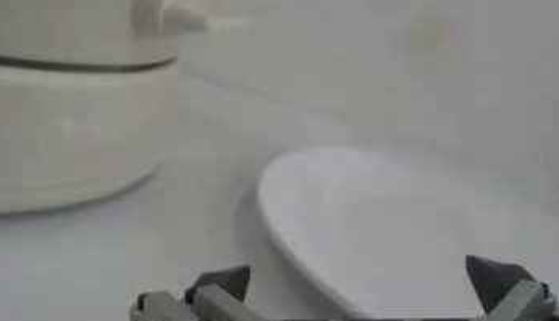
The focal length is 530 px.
Find the depth of pixel column 12, row 283.
Options: 262 mm | 89 mm | 153 mm | 52 mm
=> 262 mm
Depth reading at pixel column 88, row 110?
Options: 150 mm | 299 mm | 599 mm | 75 mm
=> 299 mm
So how far away from us is pixel column 71, row 225 in this picture?
Options: 181 mm | 321 mm
=> 321 mm
Can you tell how far pixel column 99, row 197 is from the camera?
Options: 1069 mm | 356 mm | 206 mm | 617 mm
=> 356 mm
